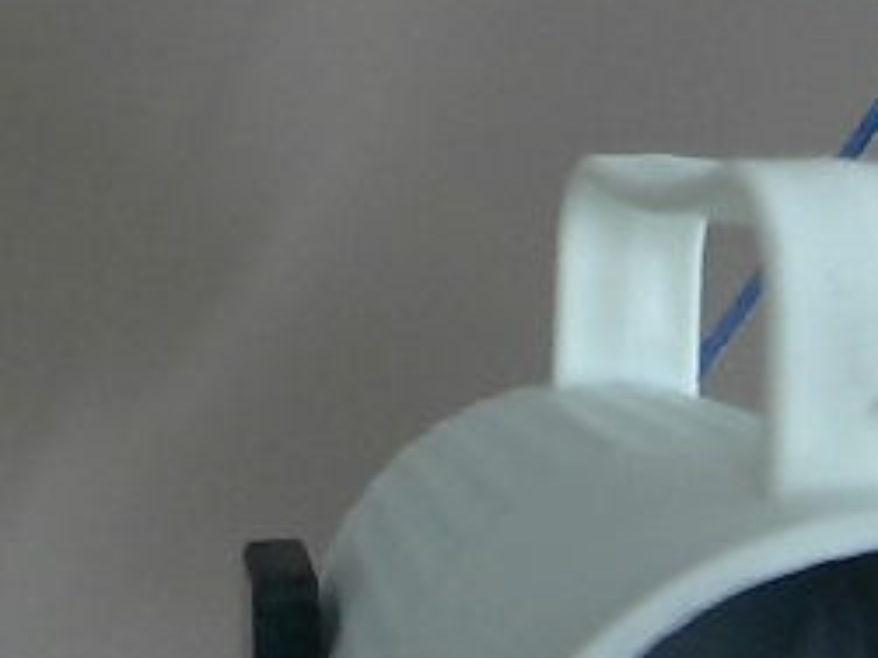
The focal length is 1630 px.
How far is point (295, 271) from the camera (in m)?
0.483
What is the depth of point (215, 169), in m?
0.453
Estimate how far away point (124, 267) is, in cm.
45.8
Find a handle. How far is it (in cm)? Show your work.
Pixel: (872, 260)
Opposite edges: (769, 449), (779, 162)
Size in the image = √((779 - 769)² + (449 - 162)²) = 287 px
Real size ≈ 2.6 cm
Distance = focal length · real size / size in the image = 1630 · 2.6 / 287 = 14.8 cm
